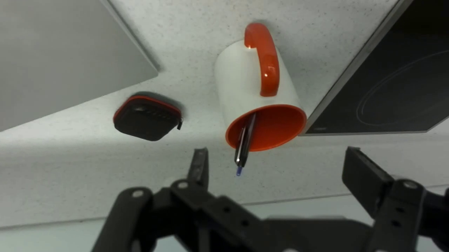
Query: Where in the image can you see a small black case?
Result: 147,120
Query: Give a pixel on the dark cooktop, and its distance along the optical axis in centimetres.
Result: 396,83, 38.4 cm
